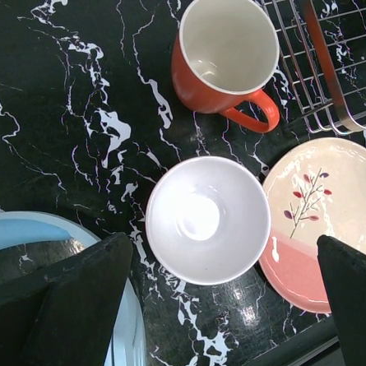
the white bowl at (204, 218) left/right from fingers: Left: 2.5 cm.
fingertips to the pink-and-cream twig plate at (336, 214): 27.5 cm.
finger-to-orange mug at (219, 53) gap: 23.8 cm.
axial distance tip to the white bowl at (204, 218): 11.9 cm.
